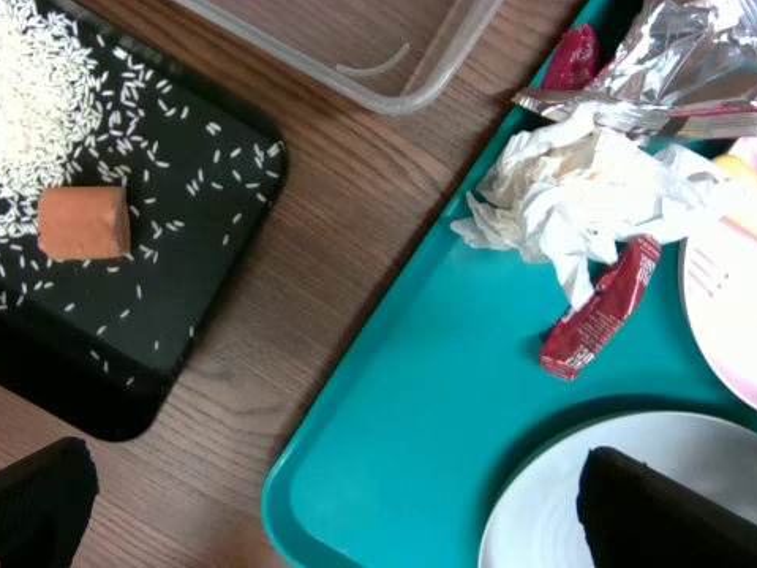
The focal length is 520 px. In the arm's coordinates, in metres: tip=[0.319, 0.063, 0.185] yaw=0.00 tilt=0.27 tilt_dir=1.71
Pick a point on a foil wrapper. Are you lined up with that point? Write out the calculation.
Foil wrapper: at (707, 78)
Where the gripper would land: (350, 281)
Offset right in the picture ~ 0.153 m
Offset up in the picture ~ 0.099 m
Picture right, in the arm's axes = (cos(yaw), sin(yaw)) = (cos(0.00), sin(0.00)) = (1.000, 0.000)
Picture up, in the arm's axes = (-sin(yaw), cos(yaw)) = (0.000, 1.000)
Move = offset right * picture right + offset up * picture up = 0.153 * (1.000, 0.000) + 0.099 * (0.000, 1.000) = (0.153, 0.099) m
New position = tip + move = (0.319, 0.063) + (0.153, 0.099) = (0.472, 0.162) m
Length of the move = sqrt(0.153**2 + 0.099**2) = 0.182 m
Lined up (within 0.02 m)? 0.182 >= 0.02, so no
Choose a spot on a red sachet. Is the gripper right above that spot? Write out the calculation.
Red sachet: at (587, 328)
Where the gripper would land: (350, 281)
Offset right in the picture ~ 0.122 m
Offset up in the picture ~ -0.018 m
Picture right, in the arm's axes = (cos(yaw), sin(yaw)) = (cos(0.00), sin(0.00)) = (1.000, 0.000)
Picture up, in the arm's axes = (-sin(yaw), cos(yaw)) = (0.000, 1.000)
Move = offset right * picture right + offset up * picture up = 0.122 * (1.000, 0.000) + (-0.018) * (0.000, 1.000) = (0.122, -0.018) m
New position = tip + move = (0.319, 0.063) + (0.122, -0.018) = (0.441, 0.045) m
Length of the move = sqrt(0.122**2 + (-0.018)**2) = 0.123 m
Lined up (within 0.02 m)? 0.123 >= 0.02, so no
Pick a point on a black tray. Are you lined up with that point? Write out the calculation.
Black tray: at (95, 377)
Where the gripper would land: (350, 281)
Offset right in the picture ~ -0.147 m
Offset up in the picture ~ -0.058 m
Picture right, in the arm's axes = (cos(yaw), sin(yaw)) = (cos(0.00), sin(0.00)) = (1.000, 0.000)
Picture up, in the arm's axes = (-sin(yaw), cos(yaw)) = (0.000, 1.000)
Move = offset right * picture right + offset up * picture up = -0.147 * (1.000, 0.000) + (-0.058) * (0.000, 1.000) = (-0.147, -0.058) m
New position = tip + move = (0.319, 0.063) + (-0.147, -0.058) = (0.172, 0.005) m
Length of the move = sqrt((-0.147)**2 + (-0.058)**2) = 0.158 m
Lined up (within 0.02 m)? 0.158 >= 0.02, so no
